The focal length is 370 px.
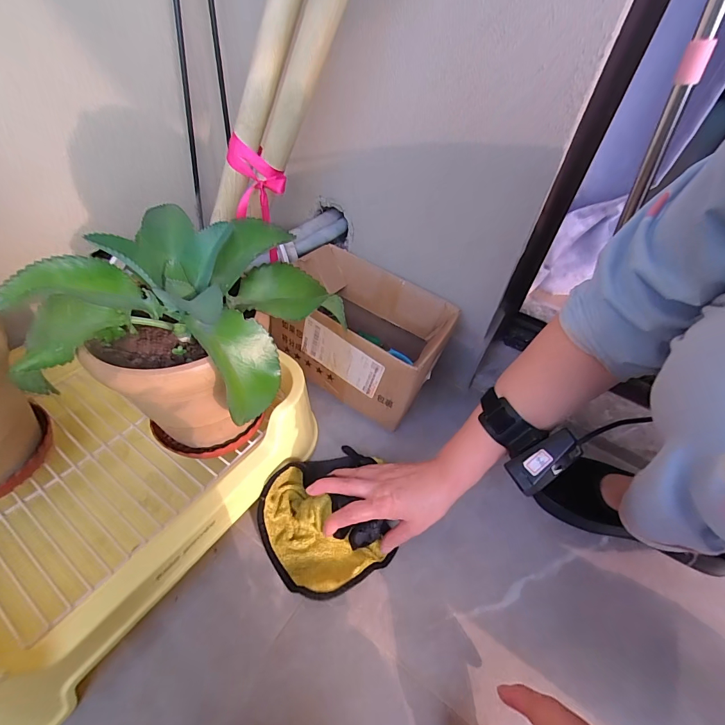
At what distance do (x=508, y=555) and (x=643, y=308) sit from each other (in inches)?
13.09

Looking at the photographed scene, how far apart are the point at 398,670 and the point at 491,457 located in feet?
0.76

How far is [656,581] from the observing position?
0.43 m

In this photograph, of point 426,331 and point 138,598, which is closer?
point 138,598

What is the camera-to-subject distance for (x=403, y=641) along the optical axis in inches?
14.81

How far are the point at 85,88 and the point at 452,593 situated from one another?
707mm

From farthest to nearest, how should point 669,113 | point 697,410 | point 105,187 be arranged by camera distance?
point 105,187 > point 669,113 > point 697,410

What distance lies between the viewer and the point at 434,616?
1.292 ft

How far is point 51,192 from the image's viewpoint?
17.14 inches

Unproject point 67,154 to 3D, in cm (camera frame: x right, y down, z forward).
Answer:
(-34.8, -24.6, 43.3)

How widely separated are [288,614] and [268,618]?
0.067 feet

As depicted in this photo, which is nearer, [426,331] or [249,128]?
[249,128]

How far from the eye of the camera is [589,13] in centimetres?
31.6

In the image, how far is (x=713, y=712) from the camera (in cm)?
34.9

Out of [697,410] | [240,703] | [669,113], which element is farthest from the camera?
[669,113]

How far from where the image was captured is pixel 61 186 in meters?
0.44

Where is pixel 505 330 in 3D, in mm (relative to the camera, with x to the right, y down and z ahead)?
(254, -57, 651)

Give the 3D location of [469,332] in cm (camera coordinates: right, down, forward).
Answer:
(15.9, -4.5, 54.3)

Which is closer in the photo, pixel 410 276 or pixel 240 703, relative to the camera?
pixel 240 703

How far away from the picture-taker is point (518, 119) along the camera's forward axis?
0.38 meters

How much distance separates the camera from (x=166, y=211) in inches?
14.27

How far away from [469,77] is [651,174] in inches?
9.04

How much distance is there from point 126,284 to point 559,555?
55.7cm
